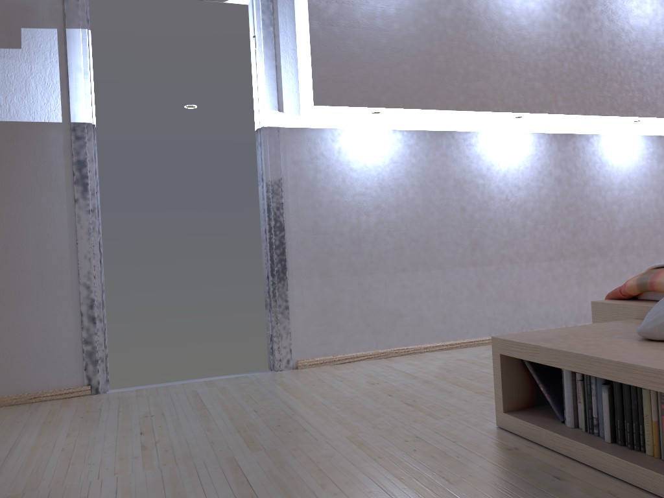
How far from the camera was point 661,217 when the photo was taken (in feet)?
13.2

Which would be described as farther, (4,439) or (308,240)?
(308,240)

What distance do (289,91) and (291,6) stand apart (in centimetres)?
47

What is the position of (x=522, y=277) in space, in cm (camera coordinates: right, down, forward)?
(120, 18, 362)

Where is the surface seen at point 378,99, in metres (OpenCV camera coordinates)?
(0.25, -0.80, 3.06)

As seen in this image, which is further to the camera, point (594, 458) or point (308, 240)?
point (308, 240)

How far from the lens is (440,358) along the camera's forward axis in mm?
3158

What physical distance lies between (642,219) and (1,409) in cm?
399

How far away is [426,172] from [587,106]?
1.11 m

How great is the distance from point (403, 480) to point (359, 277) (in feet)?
5.79

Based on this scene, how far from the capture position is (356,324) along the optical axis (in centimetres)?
323

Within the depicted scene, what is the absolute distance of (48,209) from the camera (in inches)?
107

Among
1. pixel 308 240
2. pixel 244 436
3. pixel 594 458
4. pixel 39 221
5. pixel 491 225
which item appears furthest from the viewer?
pixel 491 225

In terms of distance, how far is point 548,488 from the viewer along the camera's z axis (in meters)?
1.43

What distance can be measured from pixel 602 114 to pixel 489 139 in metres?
0.72

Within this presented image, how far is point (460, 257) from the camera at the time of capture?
3470 mm

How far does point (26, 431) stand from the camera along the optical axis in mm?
2204

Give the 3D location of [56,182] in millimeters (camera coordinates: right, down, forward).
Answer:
(-1305, -315, 2726)

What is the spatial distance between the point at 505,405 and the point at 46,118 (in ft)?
7.81

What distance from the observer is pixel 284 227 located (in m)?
3.09

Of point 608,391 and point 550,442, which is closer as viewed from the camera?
point 608,391

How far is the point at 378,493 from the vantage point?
146cm

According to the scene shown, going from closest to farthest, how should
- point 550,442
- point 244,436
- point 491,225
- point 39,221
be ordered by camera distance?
point 550,442 < point 244,436 < point 39,221 < point 491,225
